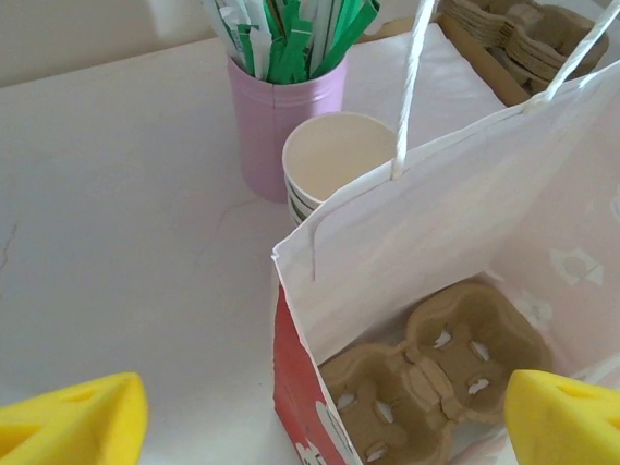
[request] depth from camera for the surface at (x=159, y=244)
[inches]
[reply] About 17.0 in.
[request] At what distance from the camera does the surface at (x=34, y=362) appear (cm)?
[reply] 36.6 cm.
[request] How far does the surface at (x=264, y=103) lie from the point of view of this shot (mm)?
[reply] Looks like 350 mm.
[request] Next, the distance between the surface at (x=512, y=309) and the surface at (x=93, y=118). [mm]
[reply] Roughly 503 mm in a straight line.
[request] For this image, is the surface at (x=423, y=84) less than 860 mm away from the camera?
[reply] Yes
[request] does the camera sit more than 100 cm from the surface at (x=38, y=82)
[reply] No
